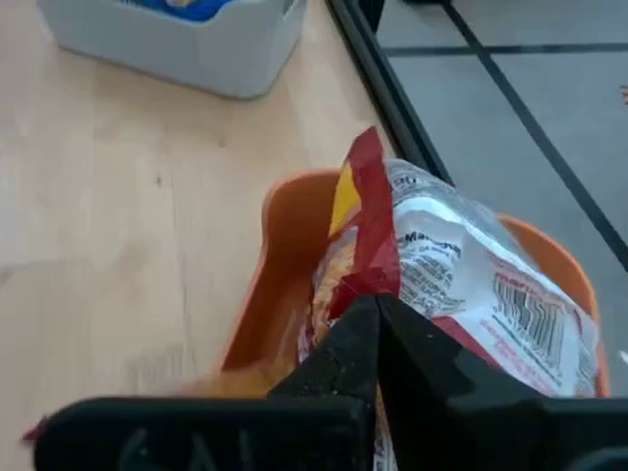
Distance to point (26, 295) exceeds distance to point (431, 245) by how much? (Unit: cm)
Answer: About 10.5 centimeters.
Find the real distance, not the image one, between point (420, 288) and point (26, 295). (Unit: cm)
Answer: About 21.1 centimeters apart.
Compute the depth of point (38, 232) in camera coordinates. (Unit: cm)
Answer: Its depth is about 24.3 centimeters.
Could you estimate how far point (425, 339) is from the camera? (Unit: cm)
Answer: 7.7 centimeters, roughly.
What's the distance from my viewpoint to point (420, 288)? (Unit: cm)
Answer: That's 11.0 centimeters.
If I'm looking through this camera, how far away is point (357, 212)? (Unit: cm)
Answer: Around 13.5 centimeters.
